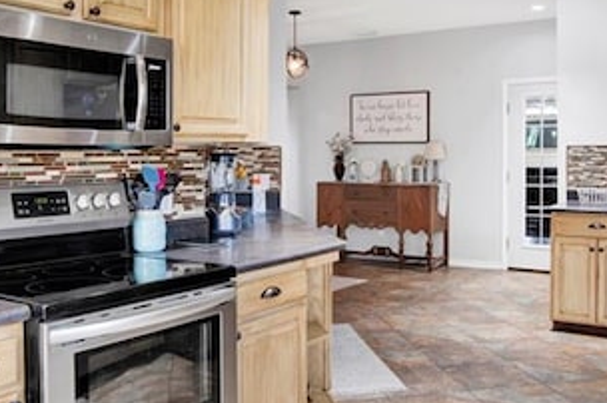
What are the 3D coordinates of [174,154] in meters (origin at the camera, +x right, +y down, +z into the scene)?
(-0.58, -0.22, 3.26)

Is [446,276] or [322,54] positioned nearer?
[446,276]

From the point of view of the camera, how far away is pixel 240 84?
3123mm

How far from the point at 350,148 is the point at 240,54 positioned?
5.44m

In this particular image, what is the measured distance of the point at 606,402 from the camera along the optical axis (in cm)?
377

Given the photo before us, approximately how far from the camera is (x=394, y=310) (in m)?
5.81

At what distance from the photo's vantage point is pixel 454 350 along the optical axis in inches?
184

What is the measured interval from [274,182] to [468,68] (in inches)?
153

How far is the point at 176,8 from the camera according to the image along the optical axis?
2778 mm

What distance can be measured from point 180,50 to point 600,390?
9.35 ft

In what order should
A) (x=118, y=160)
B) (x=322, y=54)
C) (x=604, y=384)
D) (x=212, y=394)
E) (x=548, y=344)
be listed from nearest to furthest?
(x=212, y=394) → (x=118, y=160) → (x=604, y=384) → (x=548, y=344) → (x=322, y=54)

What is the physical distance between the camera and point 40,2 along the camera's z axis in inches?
89.3

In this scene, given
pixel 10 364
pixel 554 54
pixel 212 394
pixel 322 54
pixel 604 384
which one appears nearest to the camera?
pixel 10 364

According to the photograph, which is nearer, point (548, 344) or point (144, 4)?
point (144, 4)

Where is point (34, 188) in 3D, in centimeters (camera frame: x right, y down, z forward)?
(-95, -5, 257)

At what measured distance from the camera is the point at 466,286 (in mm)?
6772

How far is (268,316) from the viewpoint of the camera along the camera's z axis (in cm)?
276

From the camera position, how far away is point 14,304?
76.1 inches

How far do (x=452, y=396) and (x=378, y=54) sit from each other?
17.3ft

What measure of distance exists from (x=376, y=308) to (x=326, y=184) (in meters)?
2.46

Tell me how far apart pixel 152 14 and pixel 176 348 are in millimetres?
1225

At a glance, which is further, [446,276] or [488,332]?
[446,276]

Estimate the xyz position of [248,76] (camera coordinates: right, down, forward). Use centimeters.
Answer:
(-24, -56, 316)
